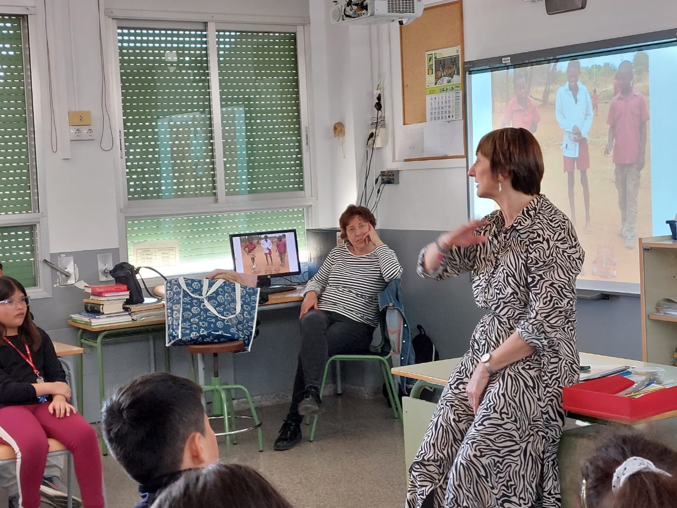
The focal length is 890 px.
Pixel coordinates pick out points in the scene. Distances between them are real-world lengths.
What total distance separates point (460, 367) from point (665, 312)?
1.59 metres

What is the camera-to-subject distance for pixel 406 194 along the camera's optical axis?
18.9 feet

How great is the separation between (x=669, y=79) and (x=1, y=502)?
12.1ft

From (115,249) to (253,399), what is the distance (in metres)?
1.34

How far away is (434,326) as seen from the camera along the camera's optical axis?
5.67 meters

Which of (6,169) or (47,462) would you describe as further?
(6,169)

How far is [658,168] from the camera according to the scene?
4.14 meters

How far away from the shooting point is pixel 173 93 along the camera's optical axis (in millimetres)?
5721

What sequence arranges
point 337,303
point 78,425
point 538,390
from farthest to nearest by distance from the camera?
point 337,303 → point 78,425 → point 538,390

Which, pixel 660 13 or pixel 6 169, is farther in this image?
pixel 6 169

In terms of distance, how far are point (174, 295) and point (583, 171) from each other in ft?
7.31

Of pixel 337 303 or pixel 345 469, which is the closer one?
pixel 345 469

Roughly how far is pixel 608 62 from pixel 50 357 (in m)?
2.96

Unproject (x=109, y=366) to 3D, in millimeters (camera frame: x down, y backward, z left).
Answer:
(684, -5400, 1384)

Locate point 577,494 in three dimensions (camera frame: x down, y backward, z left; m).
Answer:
(0.35, -1.28, -0.35)

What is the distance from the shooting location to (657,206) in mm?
4167

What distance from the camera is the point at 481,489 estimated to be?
2.58 meters

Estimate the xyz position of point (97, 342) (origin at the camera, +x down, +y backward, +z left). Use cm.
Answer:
(49, -497, 134)

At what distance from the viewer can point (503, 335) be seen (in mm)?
2655

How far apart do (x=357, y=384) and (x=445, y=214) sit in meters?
1.34

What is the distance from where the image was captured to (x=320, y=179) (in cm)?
620

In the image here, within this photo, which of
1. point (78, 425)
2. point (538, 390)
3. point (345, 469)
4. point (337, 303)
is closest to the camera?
point (538, 390)

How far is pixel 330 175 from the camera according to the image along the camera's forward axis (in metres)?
6.23
